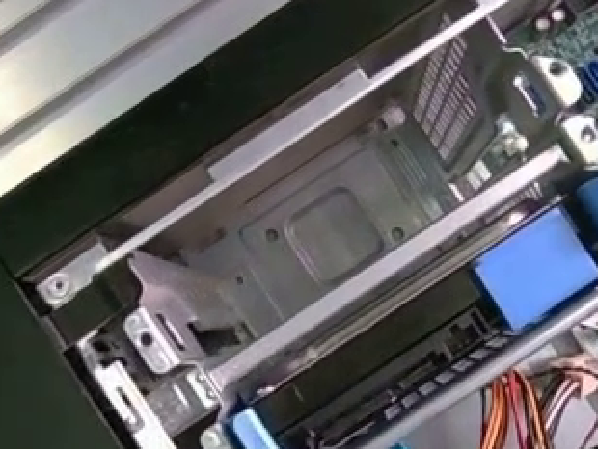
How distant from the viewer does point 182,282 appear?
25.9cm

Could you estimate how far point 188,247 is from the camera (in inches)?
13.81

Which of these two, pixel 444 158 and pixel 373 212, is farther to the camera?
pixel 373 212

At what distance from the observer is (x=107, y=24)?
378 mm

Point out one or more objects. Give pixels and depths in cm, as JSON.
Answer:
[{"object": "disk", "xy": [377, 384], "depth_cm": 19.7}, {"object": "drive cage", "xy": [326, 228], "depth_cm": 35.8}]

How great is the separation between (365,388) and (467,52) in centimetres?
10.7

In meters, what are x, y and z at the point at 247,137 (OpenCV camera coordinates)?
(-0.012, -0.021, 0.191)

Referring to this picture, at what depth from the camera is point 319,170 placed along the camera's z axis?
0.359 meters

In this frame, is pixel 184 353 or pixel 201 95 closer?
pixel 201 95

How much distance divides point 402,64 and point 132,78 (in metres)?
0.211

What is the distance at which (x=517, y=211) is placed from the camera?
8.12 inches

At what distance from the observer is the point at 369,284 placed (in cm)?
20.0

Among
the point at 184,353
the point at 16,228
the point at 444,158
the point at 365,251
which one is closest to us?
the point at 16,228

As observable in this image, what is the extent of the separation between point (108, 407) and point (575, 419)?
0.757 feet

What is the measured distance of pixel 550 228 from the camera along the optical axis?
0.195m

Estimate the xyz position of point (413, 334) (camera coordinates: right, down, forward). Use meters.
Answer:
(0.030, 0.029, 0.199)

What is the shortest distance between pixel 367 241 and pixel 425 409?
15.9 centimetres

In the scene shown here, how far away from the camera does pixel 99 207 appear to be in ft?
0.612
